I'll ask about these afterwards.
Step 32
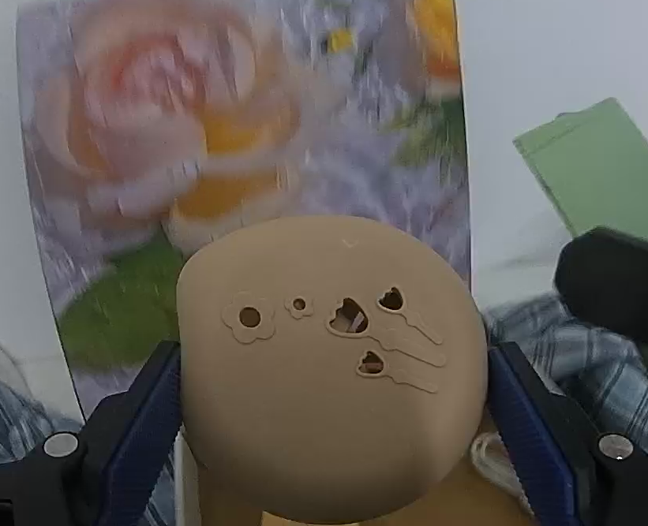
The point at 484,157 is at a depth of 44.0cm.
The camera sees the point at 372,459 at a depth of 10.1cm.
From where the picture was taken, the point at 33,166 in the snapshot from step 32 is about 26.5cm away.
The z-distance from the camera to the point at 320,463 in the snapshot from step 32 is 10.0cm.
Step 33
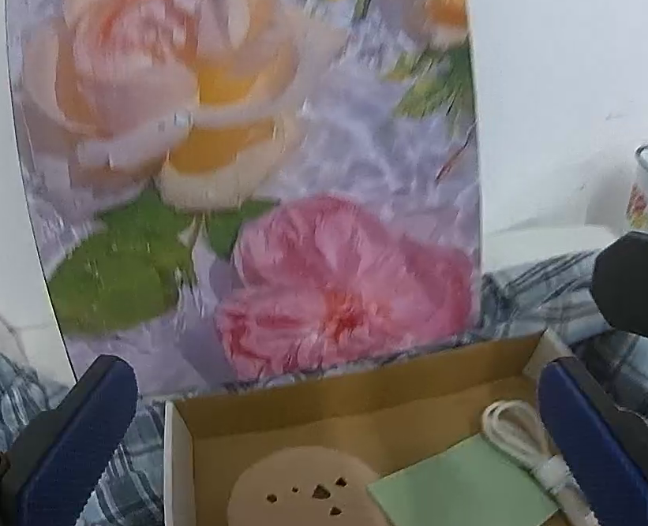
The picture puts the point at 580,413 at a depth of 8.8cm.
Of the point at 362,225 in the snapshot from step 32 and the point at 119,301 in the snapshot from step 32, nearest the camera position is the point at 362,225 in the snapshot from step 32.
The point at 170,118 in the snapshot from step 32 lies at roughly 27.8cm from the camera.
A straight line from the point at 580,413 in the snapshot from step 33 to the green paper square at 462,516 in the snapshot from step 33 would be 16.0cm long.
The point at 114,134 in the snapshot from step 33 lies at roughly 26.2cm from the camera.
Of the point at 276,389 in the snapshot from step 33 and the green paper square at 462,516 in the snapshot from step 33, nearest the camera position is the green paper square at 462,516 in the snapshot from step 33.
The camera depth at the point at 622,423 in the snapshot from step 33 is 7.8cm.
